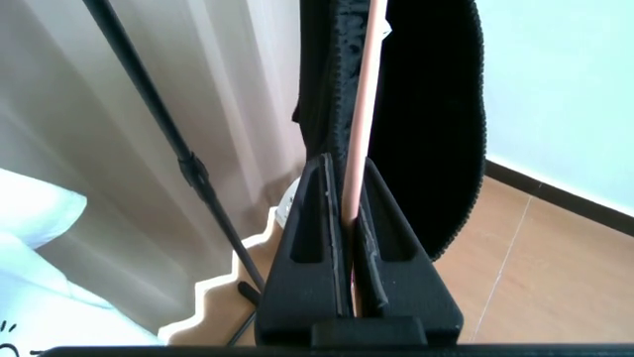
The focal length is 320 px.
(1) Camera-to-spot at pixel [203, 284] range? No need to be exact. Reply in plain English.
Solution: The distance from the camera to the spot at pixel [203, 284] is 1.17 m.
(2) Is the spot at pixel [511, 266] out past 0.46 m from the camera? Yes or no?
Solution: yes
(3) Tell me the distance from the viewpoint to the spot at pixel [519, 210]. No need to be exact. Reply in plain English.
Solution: The camera is separated from the spot at pixel [519, 210] by 1.28 m.
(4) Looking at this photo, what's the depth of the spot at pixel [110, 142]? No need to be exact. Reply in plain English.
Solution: The spot at pixel [110, 142] appears at a camera distance of 0.61 m.
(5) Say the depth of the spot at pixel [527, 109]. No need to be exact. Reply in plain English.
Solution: The camera depth at the spot at pixel [527, 109] is 1.15 m.
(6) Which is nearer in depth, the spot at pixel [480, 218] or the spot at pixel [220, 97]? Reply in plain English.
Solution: In the depth comparison of the spot at pixel [480, 218] and the spot at pixel [220, 97], the closer one is the spot at pixel [220, 97].
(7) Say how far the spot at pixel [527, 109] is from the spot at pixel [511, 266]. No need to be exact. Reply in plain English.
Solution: As the crow flies, the spot at pixel [527, 109] to the spot at pixel [511, 266] is 0.57 m.
